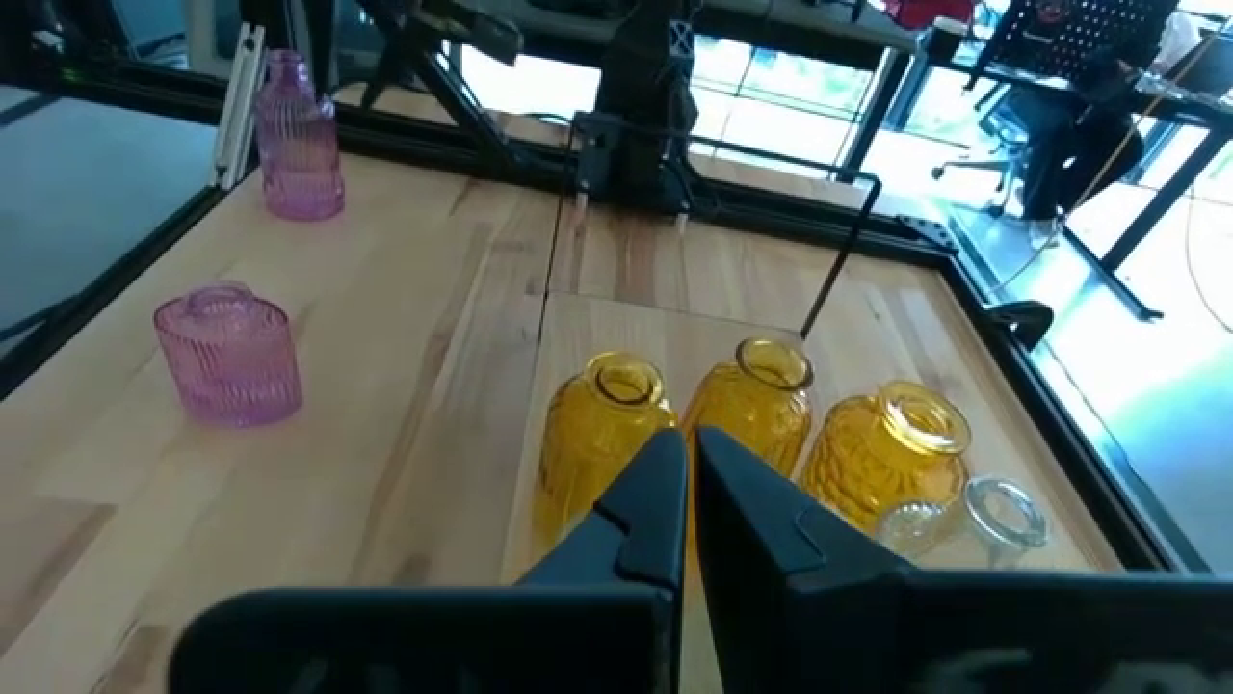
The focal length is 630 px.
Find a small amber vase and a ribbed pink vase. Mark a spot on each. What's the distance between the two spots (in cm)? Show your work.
Small amber vase: at (609, 407), depth ≈ 26.3 cm
Ribbed pink vase: at (297, 132), depth ≈ 50.6 cm
Offset in the image plane ≈ 32.9 cm
Depth offset = 50.6 − 26.3 = 24.3 cm
Straight-line distance = √(offset in the image plane² + depth offset²) = √(32.9² + 24.3²) = 40.9 cm
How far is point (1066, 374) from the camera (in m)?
2.25
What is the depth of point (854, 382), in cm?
53.2
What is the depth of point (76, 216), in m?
1.70
